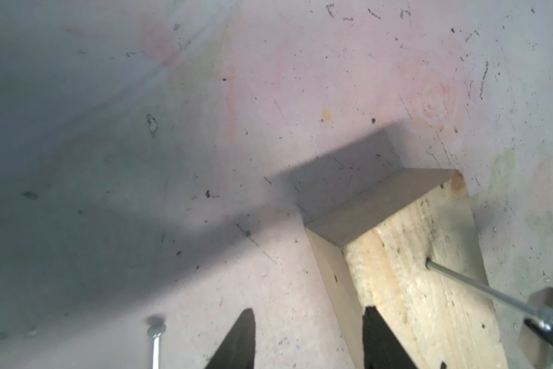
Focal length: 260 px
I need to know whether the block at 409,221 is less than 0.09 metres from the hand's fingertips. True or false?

True

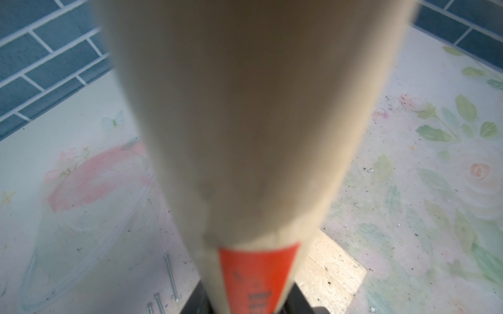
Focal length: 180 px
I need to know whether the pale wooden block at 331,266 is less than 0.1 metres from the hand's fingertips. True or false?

False

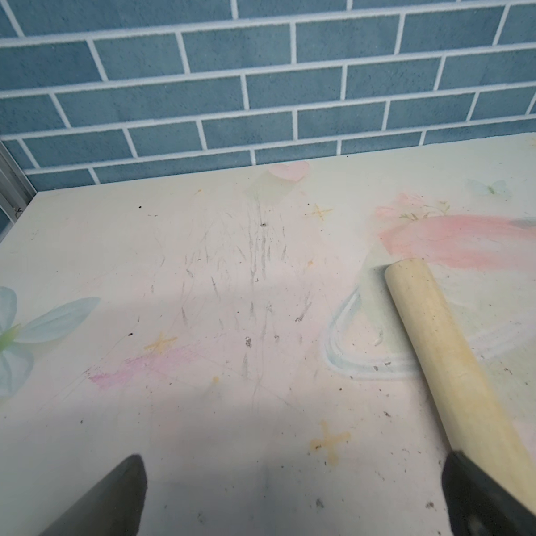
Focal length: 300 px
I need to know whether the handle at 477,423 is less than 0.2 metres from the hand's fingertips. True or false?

True

